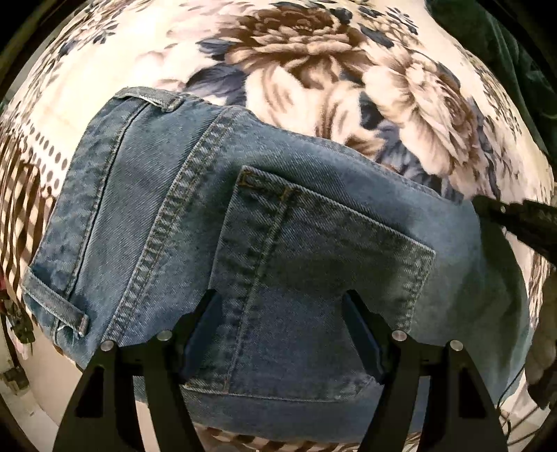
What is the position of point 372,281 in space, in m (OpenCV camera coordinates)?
(0.056, 0.027, 0.116)

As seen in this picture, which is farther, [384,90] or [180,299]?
[384,90]

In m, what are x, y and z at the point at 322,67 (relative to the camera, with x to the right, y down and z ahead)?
(0.037, -0.146, 0.136)

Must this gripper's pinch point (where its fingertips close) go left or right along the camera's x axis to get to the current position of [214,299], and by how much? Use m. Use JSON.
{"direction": "left", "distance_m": 0.031}

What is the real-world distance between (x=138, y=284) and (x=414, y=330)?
0.628 ft

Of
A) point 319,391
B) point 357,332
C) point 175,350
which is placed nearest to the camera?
point 175,350

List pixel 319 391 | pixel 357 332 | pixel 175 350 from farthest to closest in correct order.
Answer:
pixel 319 391 > pixel 357 332 > pixel 175 350

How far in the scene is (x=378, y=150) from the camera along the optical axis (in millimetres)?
139

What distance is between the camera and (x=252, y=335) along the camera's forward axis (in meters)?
0.107

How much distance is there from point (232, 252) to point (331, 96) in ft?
0.458

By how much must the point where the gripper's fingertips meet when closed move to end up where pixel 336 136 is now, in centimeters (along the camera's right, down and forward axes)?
(4.1, -10.7, 0.6)

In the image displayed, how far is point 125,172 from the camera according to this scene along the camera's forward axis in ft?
0.306

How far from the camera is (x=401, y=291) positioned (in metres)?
0.121

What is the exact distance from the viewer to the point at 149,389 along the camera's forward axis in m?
0.040

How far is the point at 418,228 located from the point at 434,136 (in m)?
0.111

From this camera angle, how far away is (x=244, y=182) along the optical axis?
10.2 cm

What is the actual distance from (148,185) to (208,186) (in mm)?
35

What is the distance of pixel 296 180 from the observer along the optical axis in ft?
0.337

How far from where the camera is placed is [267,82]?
0.432 ft

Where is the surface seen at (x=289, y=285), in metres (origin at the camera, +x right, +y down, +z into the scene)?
(0.005, 0.026, 0.109)

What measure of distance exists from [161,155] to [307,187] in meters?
0.082

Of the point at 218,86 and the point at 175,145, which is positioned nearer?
the point at 175,145

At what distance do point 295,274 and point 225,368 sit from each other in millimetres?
71

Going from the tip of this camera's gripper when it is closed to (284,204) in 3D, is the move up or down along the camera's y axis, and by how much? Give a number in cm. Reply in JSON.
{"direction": "up", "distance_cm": 5.1}

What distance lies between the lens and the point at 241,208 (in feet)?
0.340

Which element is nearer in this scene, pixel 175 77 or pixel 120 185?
pixel 120 185

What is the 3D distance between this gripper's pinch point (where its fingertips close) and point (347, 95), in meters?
0.160
